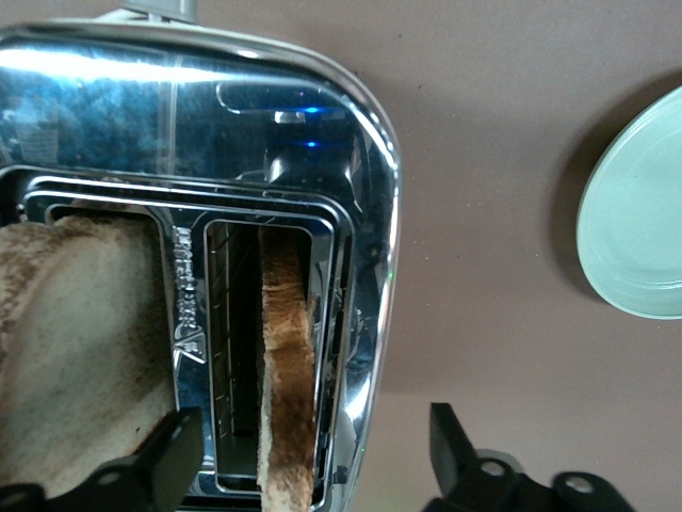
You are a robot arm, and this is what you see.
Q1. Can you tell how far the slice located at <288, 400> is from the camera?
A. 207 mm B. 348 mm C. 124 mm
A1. C

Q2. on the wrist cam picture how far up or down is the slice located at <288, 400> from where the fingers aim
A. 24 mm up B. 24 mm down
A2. A

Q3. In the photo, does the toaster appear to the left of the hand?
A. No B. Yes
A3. B

